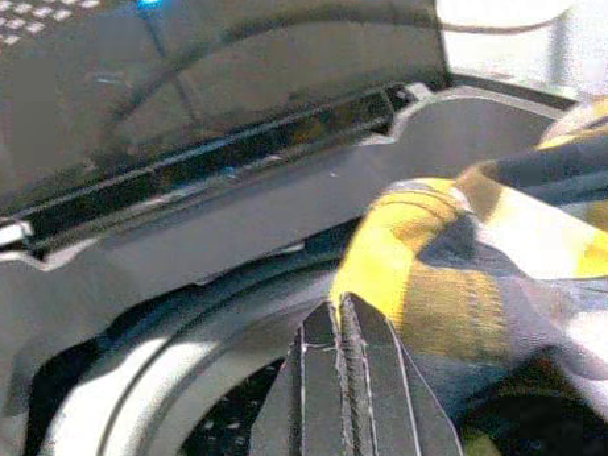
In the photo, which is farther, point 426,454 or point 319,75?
point 319,75

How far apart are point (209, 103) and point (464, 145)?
20.9 cm

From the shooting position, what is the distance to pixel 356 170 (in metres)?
0.441

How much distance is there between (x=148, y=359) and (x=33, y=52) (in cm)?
26.7

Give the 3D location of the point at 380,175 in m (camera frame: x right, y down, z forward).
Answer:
(0.062, -0.043, 0.449)

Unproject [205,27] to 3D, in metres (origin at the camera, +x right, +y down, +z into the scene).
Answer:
(-0.073, -0.147, 0.393)

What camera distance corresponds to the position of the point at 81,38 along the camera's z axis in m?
0.364

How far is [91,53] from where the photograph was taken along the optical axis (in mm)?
370

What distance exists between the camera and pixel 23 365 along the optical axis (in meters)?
0.371

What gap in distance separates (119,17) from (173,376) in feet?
0.996

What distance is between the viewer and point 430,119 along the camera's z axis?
0.443 m

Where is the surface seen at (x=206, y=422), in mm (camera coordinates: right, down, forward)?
(-98, 194, 520)

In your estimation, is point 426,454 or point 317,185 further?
point 317,185

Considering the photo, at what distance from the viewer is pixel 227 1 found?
39.2 centimetres

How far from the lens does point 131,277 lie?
42.2cm

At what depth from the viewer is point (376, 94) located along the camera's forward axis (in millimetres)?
454

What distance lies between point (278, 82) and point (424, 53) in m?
0.129

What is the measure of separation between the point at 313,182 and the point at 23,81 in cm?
22.3

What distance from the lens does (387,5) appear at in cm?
43.7

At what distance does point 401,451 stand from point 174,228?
361mm

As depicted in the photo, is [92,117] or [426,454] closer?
[426,454]
